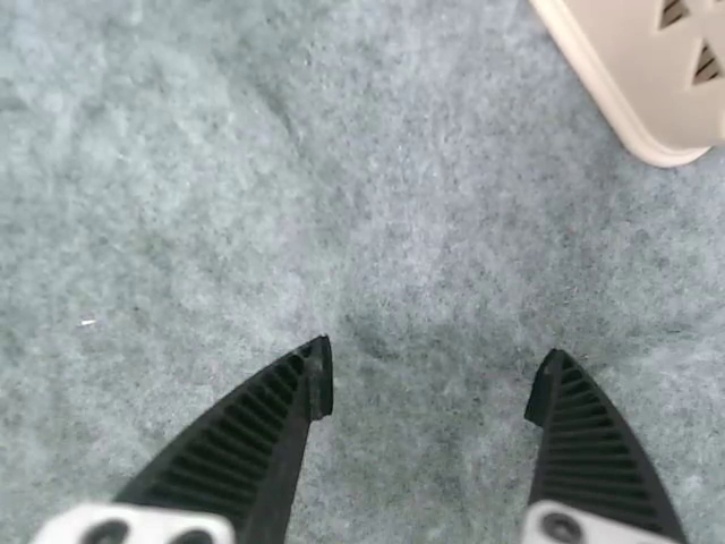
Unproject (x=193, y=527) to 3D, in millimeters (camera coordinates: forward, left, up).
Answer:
(73, 26, -36)

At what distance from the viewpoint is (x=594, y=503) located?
0.080 meters

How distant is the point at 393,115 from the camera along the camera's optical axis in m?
0.139

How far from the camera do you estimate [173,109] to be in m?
0.128

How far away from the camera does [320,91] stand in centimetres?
13.5

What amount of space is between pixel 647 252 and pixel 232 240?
0.123 m

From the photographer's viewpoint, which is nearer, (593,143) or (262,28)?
(262,28)

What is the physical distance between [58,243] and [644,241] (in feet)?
0.533

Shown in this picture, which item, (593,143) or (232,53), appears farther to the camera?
(593,143)

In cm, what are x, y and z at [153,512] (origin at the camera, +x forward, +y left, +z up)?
(7.5, 3.2, -3.5)

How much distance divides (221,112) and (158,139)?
0.017 meters

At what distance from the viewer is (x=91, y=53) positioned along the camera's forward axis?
4.87 inches

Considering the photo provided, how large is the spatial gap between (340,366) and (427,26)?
96mm

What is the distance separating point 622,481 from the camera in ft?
0.275

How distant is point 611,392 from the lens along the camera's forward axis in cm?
15.7

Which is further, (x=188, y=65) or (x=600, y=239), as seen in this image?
(x=600, y=239)

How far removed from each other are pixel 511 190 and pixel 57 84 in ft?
0.395

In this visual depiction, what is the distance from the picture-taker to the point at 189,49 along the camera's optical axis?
0.420 feet

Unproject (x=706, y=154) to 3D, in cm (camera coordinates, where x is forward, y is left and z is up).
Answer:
(15.8, -10.2, 3.6)

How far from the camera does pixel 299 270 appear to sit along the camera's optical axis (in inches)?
5.37

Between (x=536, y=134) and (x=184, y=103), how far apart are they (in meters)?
0.096
